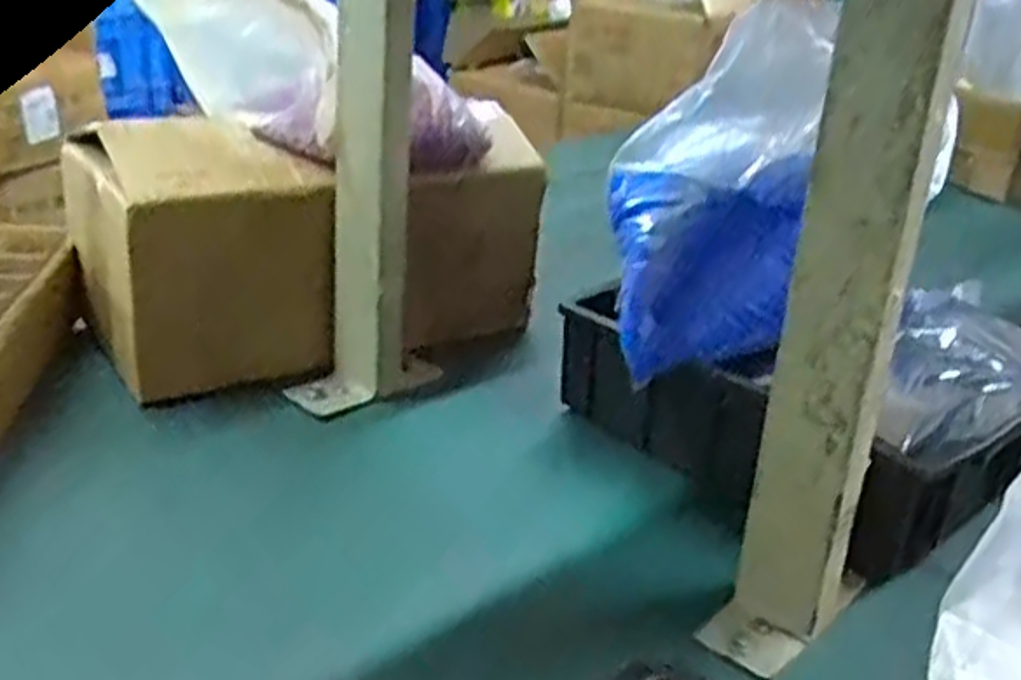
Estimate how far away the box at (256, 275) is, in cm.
78.1
